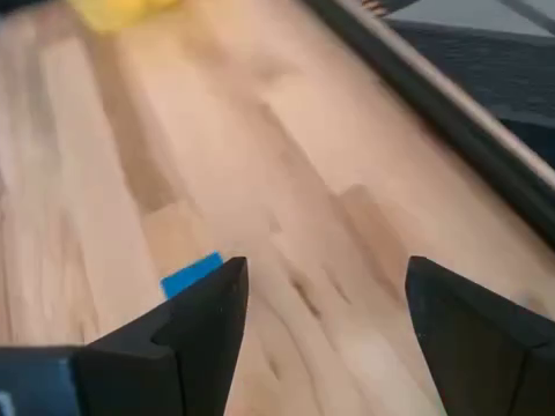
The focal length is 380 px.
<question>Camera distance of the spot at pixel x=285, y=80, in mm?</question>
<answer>342 millimetres from the camera.</answer>
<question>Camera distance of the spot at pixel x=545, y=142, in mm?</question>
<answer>618 millimetres from the camera.</answer>
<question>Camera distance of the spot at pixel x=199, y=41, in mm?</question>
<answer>395 millimetres from the camera.</answer>
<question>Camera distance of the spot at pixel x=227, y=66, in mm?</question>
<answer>364 millimetres from the camera.</answer>
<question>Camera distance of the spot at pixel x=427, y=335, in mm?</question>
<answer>91 millimetres from the camera.</answer>
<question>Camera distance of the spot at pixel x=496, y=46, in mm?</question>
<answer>709 millimetres from the camera.</answer>
